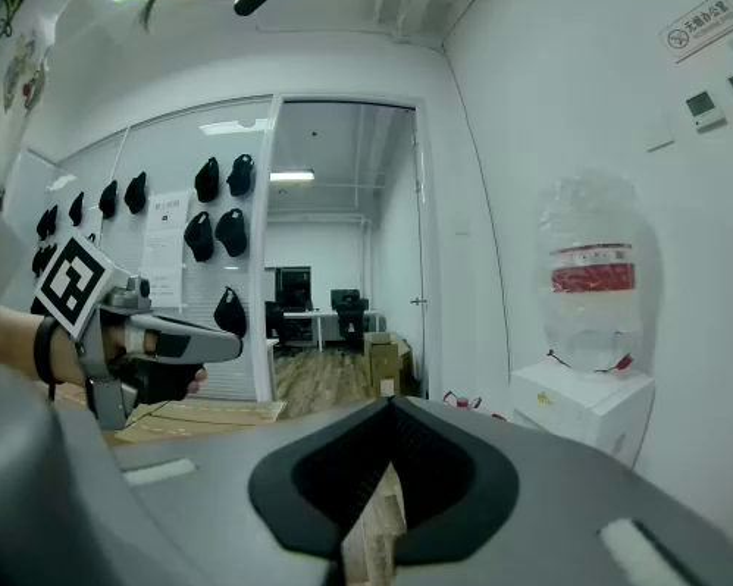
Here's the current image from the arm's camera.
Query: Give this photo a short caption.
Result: Gripper's view of an office interior
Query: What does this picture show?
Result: A gripper's view of a white-walled office, with black caps hung on a partition, a doorway into a room with desks, a large wrapped water bottle on a white unit, and a person's arm wearing a grey device with a black-and-white marker.
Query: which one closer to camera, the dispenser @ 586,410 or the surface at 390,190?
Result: dispenser @ 586,410
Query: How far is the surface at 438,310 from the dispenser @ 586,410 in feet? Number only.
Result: 3.0
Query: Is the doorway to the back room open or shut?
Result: It is open.
